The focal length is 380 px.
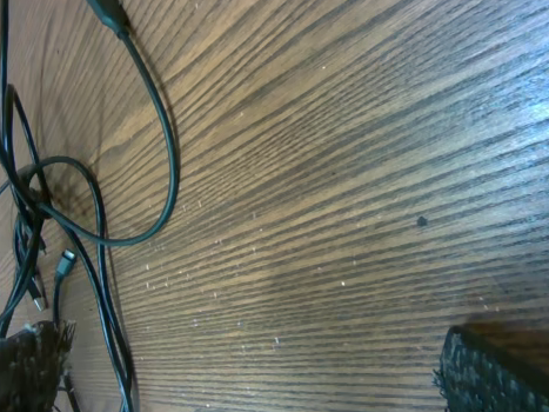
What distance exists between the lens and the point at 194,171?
17.9 centimetres

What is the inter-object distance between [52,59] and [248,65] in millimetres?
216

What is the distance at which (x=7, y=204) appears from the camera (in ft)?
1.343

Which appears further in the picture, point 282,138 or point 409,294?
point 282,138

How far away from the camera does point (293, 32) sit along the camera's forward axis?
0.441ft

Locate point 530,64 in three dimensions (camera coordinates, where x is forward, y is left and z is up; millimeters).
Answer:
(91, -60, 33)

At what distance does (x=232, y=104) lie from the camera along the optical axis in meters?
0.158

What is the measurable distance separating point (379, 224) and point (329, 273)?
0.027 meters

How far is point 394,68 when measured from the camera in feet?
0.369

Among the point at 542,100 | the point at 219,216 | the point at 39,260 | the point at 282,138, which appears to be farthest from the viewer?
the point at 39,260

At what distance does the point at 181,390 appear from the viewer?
20.6 centimetres

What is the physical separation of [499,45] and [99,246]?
0.242 metres

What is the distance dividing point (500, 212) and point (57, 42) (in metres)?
0.305

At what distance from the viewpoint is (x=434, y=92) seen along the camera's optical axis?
0.106 meters

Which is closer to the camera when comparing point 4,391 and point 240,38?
point 4,391

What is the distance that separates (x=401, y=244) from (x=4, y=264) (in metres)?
0.500

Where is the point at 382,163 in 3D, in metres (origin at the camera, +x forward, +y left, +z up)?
(0.118, -0.033, 0.013)

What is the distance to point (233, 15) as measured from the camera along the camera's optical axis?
0.501ft

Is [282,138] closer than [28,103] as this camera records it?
Yes

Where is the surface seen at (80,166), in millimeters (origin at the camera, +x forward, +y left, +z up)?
(261, 136, 28)

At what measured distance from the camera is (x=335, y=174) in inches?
5.08

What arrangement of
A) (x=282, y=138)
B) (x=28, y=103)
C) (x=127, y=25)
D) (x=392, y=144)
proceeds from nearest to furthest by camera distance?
1. (x=392, y=144)
2. (x=282, y=138)
3. (x=127, y=25)
4. (x=28, y=103)

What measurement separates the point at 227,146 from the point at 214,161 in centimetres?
1.1
